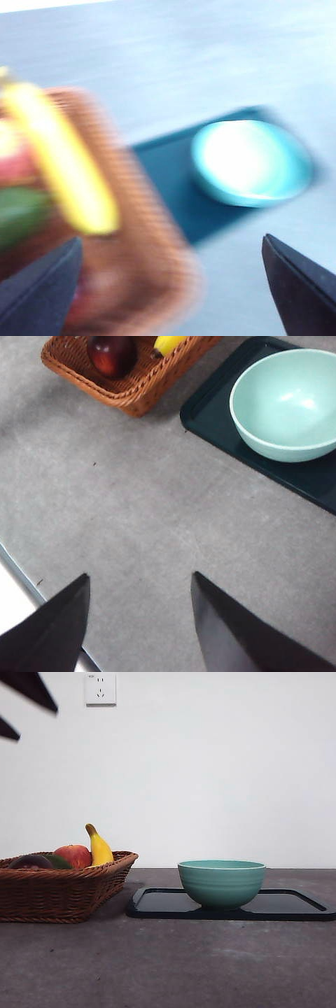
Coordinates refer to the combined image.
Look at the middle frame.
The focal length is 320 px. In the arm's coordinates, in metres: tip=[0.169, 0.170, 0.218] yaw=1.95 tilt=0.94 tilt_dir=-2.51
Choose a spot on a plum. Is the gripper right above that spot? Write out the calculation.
Plum: pixel (113, 352)
Going straight down, the gripper lands at: (209, 646)
Gap right in the picture ~ -0.077 m
Gap up in the picture ~ 0.340 m
Picture right, in the arm's axes = (cos(yaw), sin(yaw)) = (cos(1.95), sin(1.95)) = (-0.370, 0.929)
Picture up, in the arm's axes = (-sin(yaw), cos(yaw)) = (-0.929, -0.370)
Move = gap right * picture right + gap up * picture up = -0.077 * (-0.370, 0.929) + 0.340 * (-0.929, -0.370) = (-0.287, -0.197) m
Goal = tip + move = (0.169, 0.170) + (-0.287, -0.197) = (-0.118, -0.027) m
Length of the move = sqrt((-0.287)**2 + (-0.197)**2) = 0.348 m
Lined up (within 0.02 m)? 0.348 >= 0.02, so no
